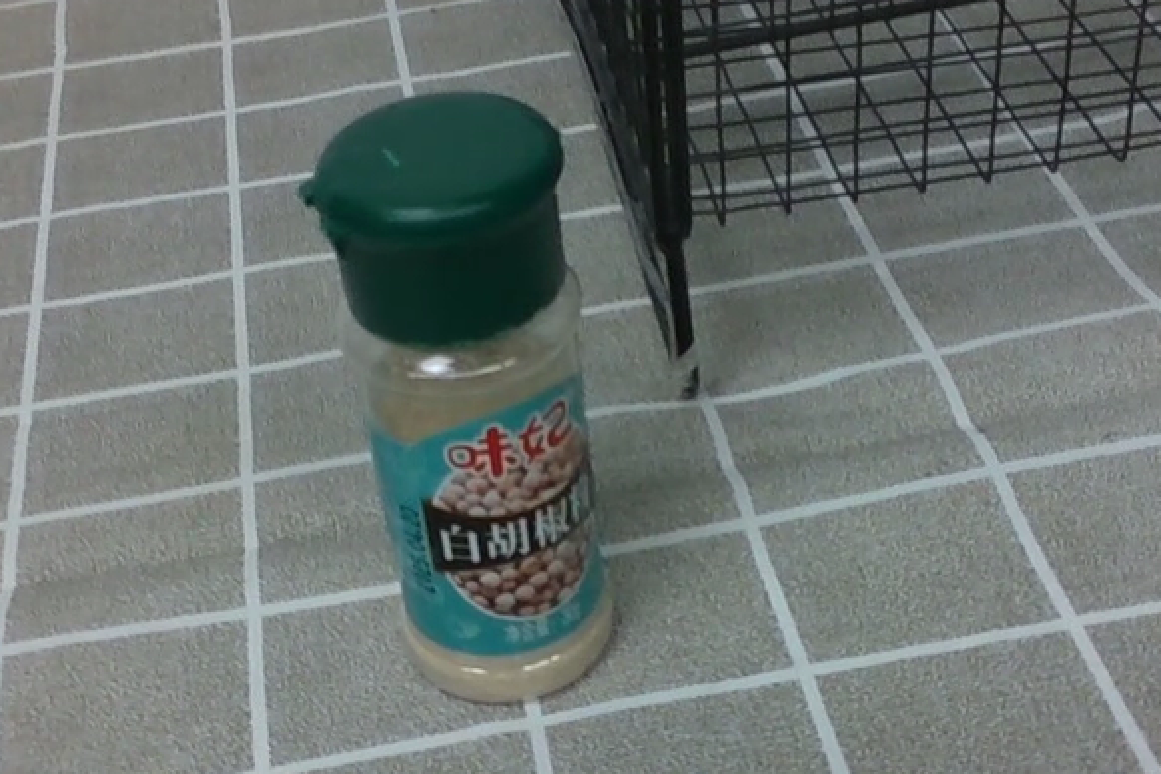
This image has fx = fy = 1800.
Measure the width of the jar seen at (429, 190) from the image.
33 mm or so.
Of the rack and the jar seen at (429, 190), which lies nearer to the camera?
The jar, it seems.
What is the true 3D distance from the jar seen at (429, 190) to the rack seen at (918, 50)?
Just about 255 mm.
